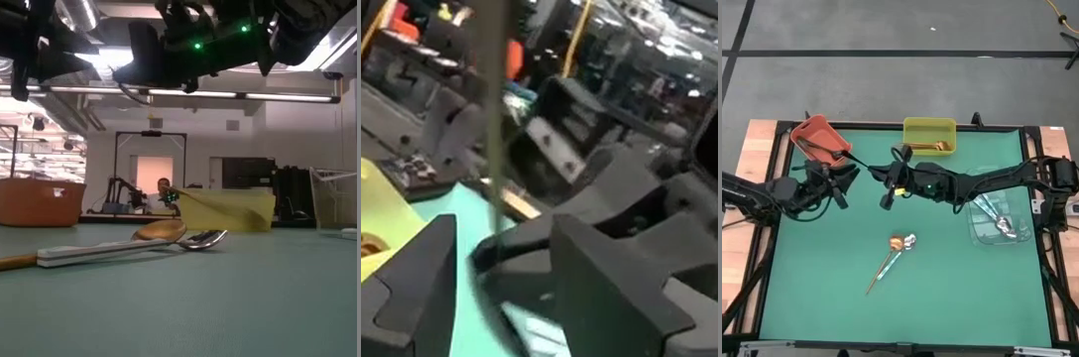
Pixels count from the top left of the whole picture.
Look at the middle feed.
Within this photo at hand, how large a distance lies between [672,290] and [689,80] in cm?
373.0

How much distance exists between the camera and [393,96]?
13.461 feet

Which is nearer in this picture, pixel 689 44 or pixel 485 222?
pixel 485 222

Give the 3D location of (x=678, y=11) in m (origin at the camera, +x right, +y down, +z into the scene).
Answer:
(0.957, -1.182, 3.553)

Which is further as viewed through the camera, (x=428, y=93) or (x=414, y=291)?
(x=428, y=93)

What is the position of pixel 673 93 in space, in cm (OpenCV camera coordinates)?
(93.3, -60.9, 363.3)

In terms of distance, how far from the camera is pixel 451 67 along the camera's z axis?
2223 mm

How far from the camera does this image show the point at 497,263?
5.75 inches

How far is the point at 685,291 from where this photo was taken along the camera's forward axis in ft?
0.245

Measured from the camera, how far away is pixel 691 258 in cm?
16.8

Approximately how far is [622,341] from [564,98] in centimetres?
17.3

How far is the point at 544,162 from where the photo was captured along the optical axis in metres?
0.238

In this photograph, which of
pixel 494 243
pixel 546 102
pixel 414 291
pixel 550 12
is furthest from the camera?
pixel 550 12

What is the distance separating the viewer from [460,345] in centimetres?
46.4

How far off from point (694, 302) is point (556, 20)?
3669mm

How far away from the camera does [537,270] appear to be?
147 millimetres
